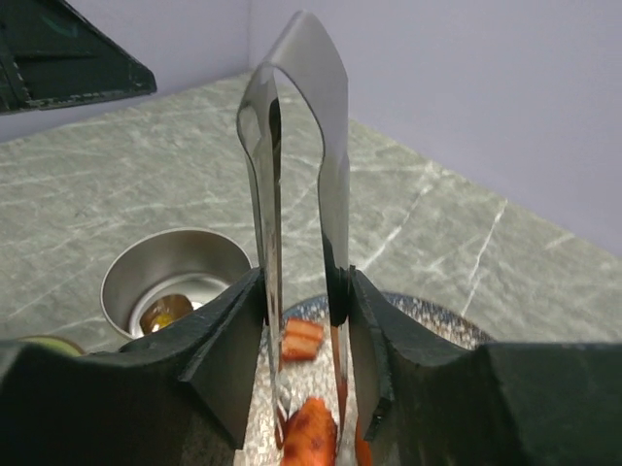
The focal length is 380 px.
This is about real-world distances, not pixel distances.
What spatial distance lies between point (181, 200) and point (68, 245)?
127 mm

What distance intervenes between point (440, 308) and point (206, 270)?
0.743 feet

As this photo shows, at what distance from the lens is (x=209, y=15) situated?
26.27 inches

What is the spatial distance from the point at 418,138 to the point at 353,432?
17.80 inches

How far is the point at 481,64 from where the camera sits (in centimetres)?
48.8

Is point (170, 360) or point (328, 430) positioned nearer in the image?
point (170, 360)

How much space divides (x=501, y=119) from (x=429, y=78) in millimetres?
119

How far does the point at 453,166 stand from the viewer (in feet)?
1.88

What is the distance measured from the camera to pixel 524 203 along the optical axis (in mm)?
524

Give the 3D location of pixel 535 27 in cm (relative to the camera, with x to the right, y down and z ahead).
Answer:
(24.8, -23.2, 43.1)

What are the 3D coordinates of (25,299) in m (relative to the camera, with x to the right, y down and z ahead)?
(-0.267, 0.063, 0.344)

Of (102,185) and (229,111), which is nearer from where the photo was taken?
(102,185)

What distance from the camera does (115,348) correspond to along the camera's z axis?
0.32 m

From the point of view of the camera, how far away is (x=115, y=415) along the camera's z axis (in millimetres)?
49

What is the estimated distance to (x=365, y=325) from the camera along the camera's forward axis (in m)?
0.09

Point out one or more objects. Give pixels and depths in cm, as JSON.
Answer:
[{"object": "plate", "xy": [428, 316], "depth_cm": 35.7}, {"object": "orange chunk", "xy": [312, 438], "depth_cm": 25.0}]

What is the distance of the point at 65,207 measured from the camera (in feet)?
1.42

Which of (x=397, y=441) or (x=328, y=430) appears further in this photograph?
(x=328, y=430)
